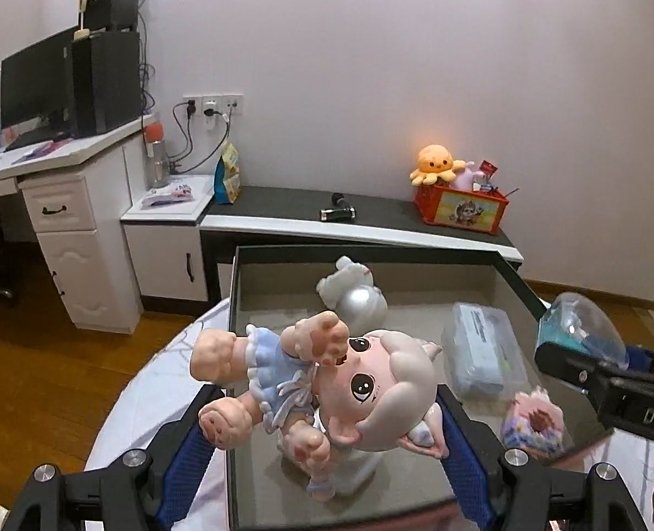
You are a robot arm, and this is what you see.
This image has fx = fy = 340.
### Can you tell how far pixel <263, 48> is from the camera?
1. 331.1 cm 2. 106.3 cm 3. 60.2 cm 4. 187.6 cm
2

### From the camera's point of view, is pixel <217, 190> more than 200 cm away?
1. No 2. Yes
1

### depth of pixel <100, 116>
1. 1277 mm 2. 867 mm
2

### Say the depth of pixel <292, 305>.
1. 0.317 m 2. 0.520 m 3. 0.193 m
1

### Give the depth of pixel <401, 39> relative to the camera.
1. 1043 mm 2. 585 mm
1

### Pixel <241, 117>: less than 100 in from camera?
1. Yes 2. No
1

